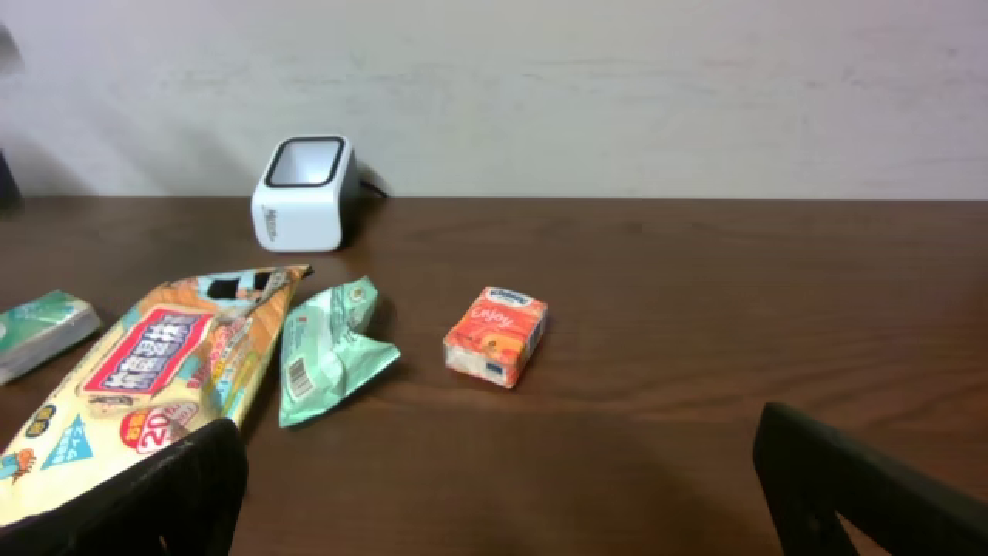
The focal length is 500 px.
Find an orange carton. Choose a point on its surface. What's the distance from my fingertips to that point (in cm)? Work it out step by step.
Where the fingertips would meet: pixel (488, 460), depth ≈ 9.5 cm
Orange carton: pixel (491, 340), depth ≈ 33.0 cm
Ahead = object depth − fingertip depth = 33.0 − 9.5 = 23.5 cm
Right of the fingertips ≈ 0.2 cm
Down from the fingertips ≈ 0.8 cm
Straight-line distance = √(ahead² + right² + down²) = √(23.5² + 0.2² + 0.8²) = 23.5 cm
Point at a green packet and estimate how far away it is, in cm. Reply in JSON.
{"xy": [334, 357], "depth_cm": 31.1}
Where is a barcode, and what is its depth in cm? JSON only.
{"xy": [300, 385], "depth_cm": 30.9}
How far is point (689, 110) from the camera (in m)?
0.54
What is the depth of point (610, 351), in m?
0.36
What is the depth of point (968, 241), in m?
0.48
